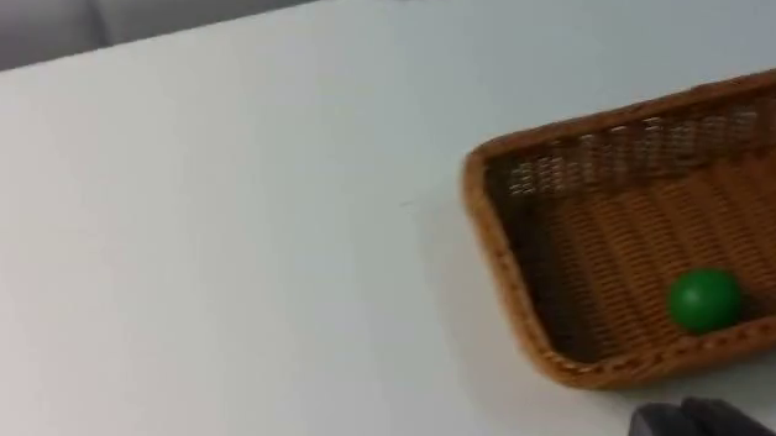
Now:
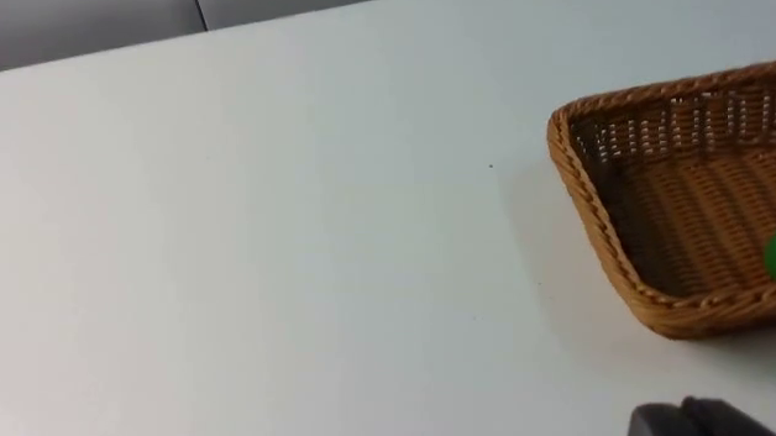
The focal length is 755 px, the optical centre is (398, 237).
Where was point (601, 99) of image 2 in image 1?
[514, 139]
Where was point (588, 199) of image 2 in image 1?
[499, 254]
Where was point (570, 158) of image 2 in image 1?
[481, 208]
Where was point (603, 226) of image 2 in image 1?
[513, 286]
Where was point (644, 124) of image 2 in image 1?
[556, 161]
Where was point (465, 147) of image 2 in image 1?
[380, 179]
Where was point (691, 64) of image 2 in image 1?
[604, 84]
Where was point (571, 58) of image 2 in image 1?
[487, 77]
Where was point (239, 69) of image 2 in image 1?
[143, 90]
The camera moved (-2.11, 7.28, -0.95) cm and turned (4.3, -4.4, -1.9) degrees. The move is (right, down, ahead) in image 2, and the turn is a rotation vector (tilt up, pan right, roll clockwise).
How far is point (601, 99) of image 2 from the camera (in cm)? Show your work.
Match in image 1: (514, 139)
Lens distortion: small
Corrected for the turn = (514, 139) rotated by (-4.3, 4.4, 1.9) degrees = (575, 200)
Disparity in y = 200 - 99 = 101 px
Pixels from centre = 200 - 237 = -37 px
Depth = (focal length * move down - pixels from centre * move ahead) / disparity = (755 * 7.28 - (-37) * (-0.95)) / 101 = (5496.4 - 35.15) / 101 = 5461.25 / 101 = 54.1 cm
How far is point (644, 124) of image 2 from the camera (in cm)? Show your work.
Match in image 1: (556, 161)
Lens distortion: small
Corrected for the turn = (556, 161) rotated by (-4.3, 4.4, 1.9) degrees = (618, 223)
Disparity in y = 223 - 124 = 99 px
Pixels from centre = 223 - 237 = -14 px
Depth = (focal length * move down - pixels from centre * move ahead) / disparity = (755 * 7.28 - (-14) * (-0.95)) / 99 = (5496.4 - 13.3) / 99 = 5483.1 / 99 = 55.4 cm
